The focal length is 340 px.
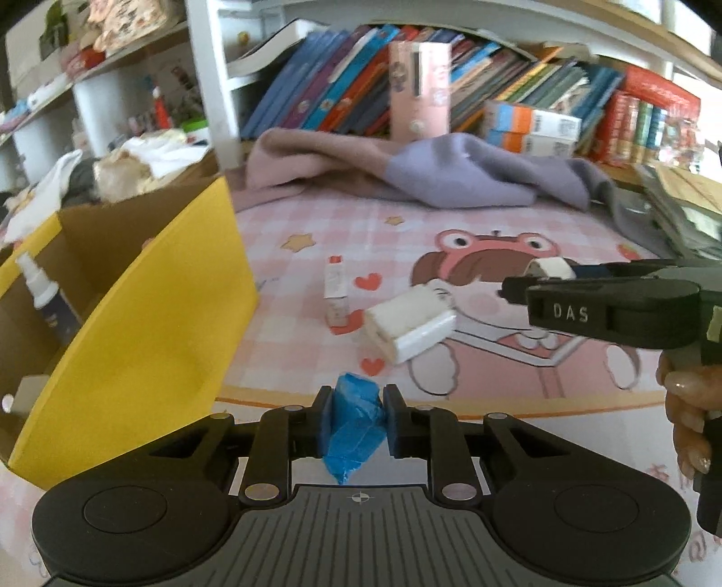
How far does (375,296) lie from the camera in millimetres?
282

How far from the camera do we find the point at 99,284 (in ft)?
0.969

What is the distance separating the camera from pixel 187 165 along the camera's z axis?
1.143 feet

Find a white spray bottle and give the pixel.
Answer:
(43, 297)

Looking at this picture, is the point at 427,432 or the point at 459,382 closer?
the point at 427,432

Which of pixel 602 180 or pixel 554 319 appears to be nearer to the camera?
pixel 554 319

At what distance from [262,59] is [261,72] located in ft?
0.302

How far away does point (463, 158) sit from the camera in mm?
357

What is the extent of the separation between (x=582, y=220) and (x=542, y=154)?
0.127m

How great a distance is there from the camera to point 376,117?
475 millimetres

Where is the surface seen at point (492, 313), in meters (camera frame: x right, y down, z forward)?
(0.107, 0.001, 0.262)

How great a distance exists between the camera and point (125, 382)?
5.07 inches

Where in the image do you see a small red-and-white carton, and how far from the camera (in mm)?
(336, 289), 247 mm

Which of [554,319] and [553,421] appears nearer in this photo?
[554,319]

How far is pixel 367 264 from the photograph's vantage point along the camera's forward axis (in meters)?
0.315

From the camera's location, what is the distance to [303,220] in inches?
14.99

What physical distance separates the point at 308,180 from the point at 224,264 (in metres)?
0.269

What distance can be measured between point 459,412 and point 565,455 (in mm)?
142

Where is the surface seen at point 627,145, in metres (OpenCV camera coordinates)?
(0.497, -0.312, 0.425)

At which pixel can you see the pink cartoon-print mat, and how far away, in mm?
(451, 235), 344 mm

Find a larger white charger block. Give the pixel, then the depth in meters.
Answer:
[408,325], 0.223 meters
